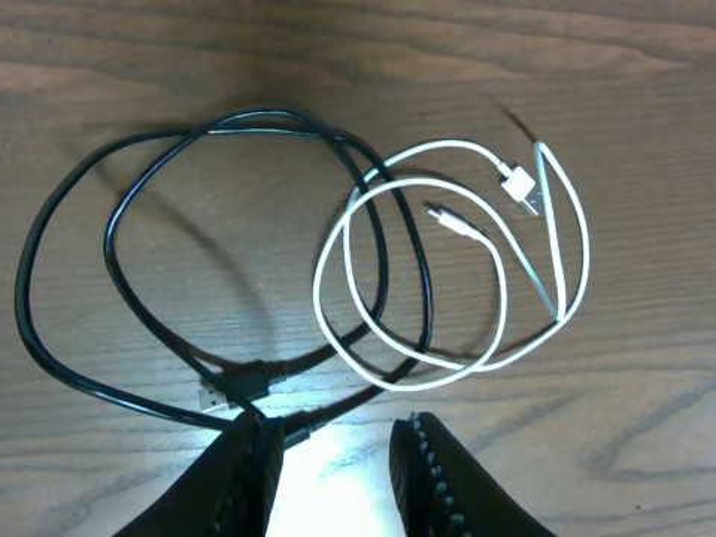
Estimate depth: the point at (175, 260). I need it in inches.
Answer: Roughly 9.2 inches from the viewpoint.
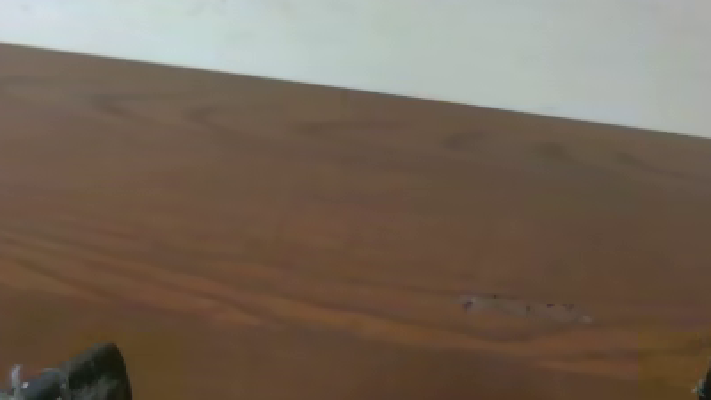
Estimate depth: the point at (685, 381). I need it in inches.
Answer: Roughly 12.1 inches from the viewpoint.
